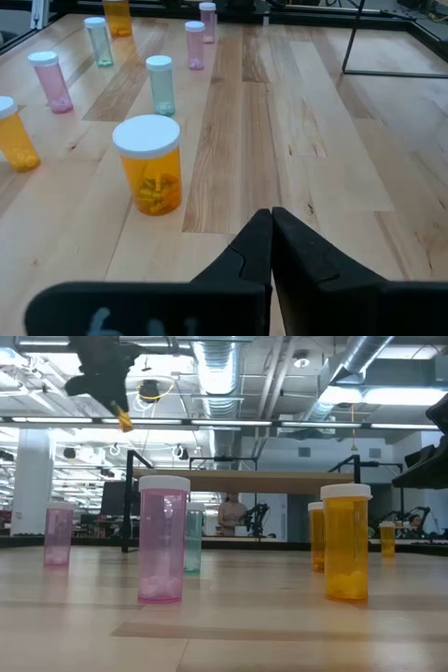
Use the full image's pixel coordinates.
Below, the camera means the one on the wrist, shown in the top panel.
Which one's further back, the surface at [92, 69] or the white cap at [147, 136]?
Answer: The surface at [92, 69] is further.
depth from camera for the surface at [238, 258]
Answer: Its depth is about 6.8 centimeters.
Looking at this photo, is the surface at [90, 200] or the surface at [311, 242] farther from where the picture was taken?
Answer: the surface at [90, 200]
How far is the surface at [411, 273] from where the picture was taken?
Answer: That's 20.3 centimeters.
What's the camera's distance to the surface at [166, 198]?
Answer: Roughly 23.2 centimeters from the viewpoint.
